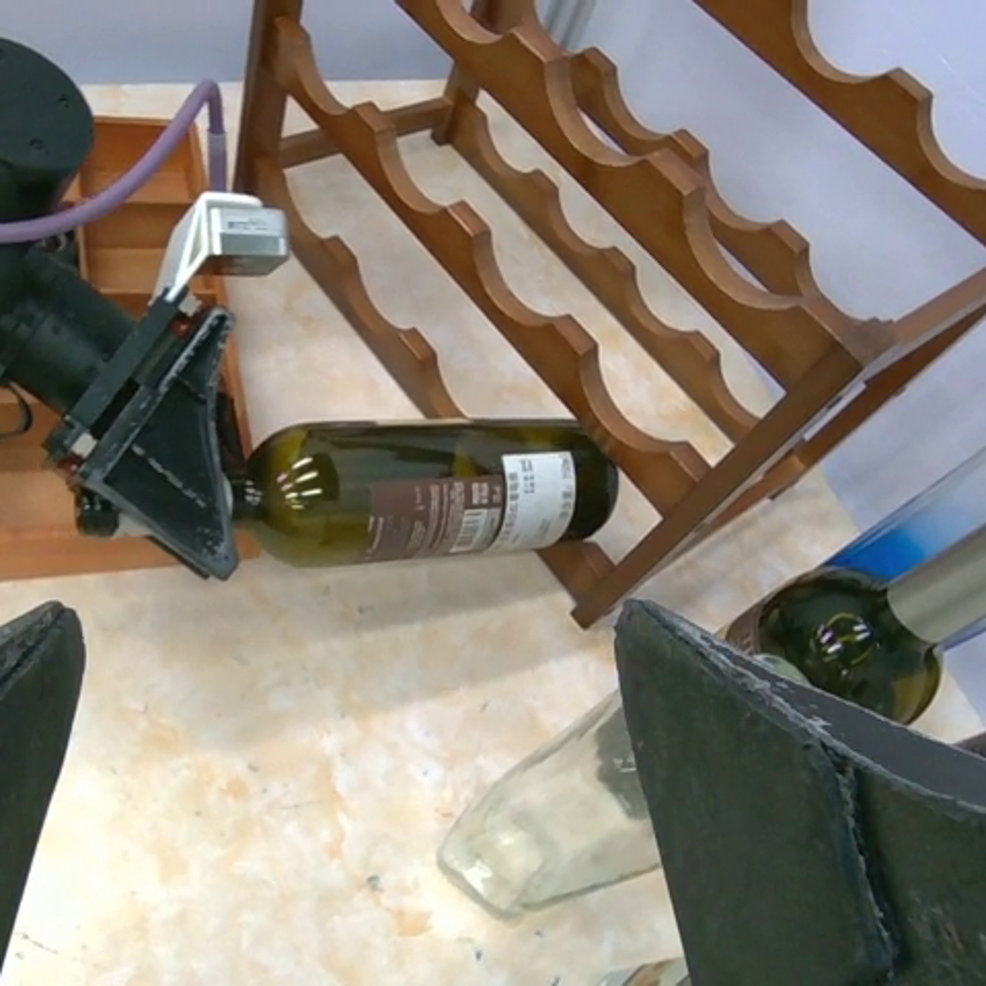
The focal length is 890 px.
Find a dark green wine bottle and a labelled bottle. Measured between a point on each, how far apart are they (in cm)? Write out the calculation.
Dark green wine bottle: at (358, 491), depth ~ 42.8 cm
Labelled bottle: at (843, 631), depth ~ 36.0 cm
Gap across the image ~ 20.7 cm
Depth gap = 42.8 - 36.0 = 6.8 cm
Total distance = sqrt(gap across the image**2 + depth gap**2) = sqrt(20.7**2 + 6.8**2) = 21.8 cm
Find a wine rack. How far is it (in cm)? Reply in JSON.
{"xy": [837, 358], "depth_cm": 36.5}
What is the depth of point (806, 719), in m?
0.093
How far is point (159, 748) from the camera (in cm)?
47.0
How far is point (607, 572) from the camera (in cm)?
54.8
